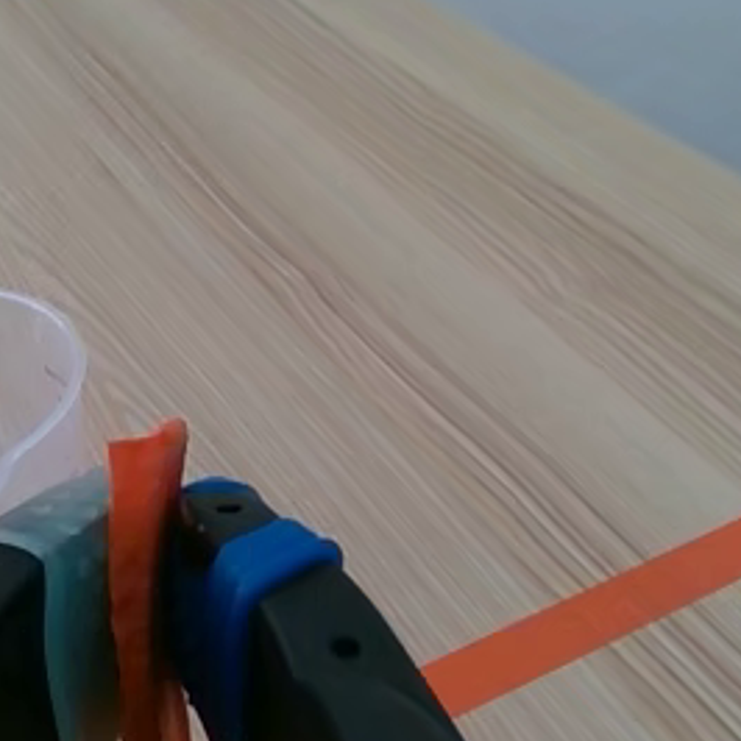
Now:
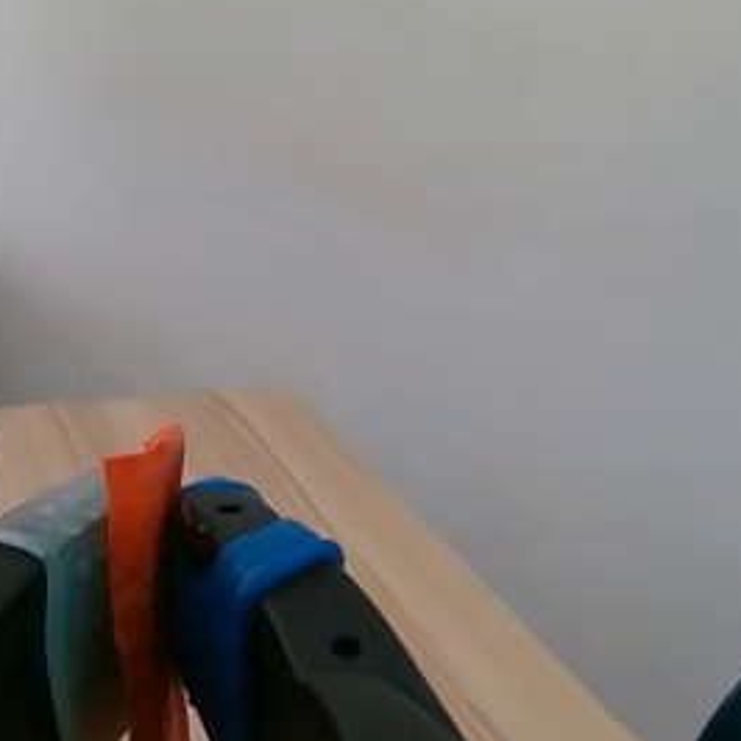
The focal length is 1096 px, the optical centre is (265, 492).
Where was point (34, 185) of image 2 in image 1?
out of view
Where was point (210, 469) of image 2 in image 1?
[188, 3]
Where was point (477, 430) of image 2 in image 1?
out of view
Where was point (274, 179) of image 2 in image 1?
out of view
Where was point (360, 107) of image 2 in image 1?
out of view
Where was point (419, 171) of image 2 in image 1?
out of view
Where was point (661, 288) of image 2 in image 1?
out of view
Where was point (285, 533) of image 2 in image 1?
on the gripper
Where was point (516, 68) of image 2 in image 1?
out of view
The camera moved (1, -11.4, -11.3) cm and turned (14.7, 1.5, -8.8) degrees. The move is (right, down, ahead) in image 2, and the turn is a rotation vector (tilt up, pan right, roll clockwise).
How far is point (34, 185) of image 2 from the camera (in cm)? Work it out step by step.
Match in image 1: out of view, so can't triangulate
Depth by eye ~ 122.9 cm
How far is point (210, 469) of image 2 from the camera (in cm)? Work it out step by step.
Match in image 1: (188, 3)
Lens distortion: small
With the camera's turn undone = (188, 3) rotated by (-14.7, -1.5, 8.8) degrees = (216, 303)
Disparity in y = 303 - 469 = -166 px
Pixels from centre = 303 - 492 = -189 px
Depth = (focal length * move down - pixels from centre * move ahead) / disparity = (1096 * (-11.4) - (-189) * (-11.3)) / (-166) = (-12494.4 - 2135.7) / (-166) = -14630.1 / (-166) = 88.1 cm
